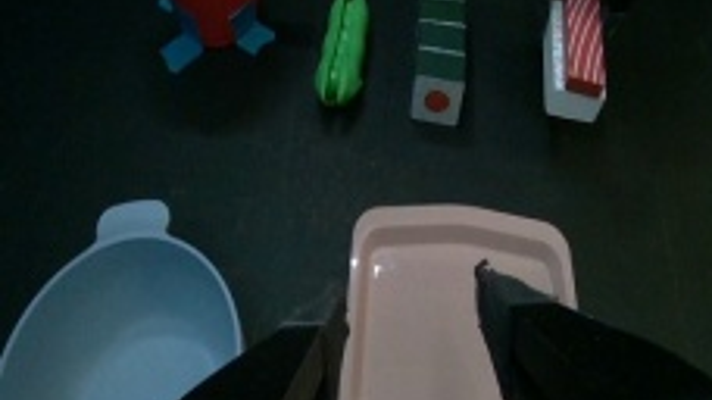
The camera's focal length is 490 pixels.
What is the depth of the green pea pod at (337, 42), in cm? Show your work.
Real size ≈ 3.4 cm
Edge pixels: (321, 40), (365, 46)
Size in the image = sqrt((365 - 321)^2 + (46 - 40)^2) = 44 px
Depth = focal length * real size / size in the image = 490 * 3.4 / 44 = 37.9 cm
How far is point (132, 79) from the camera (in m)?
0.384
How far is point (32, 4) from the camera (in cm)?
40.6
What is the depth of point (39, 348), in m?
0.258
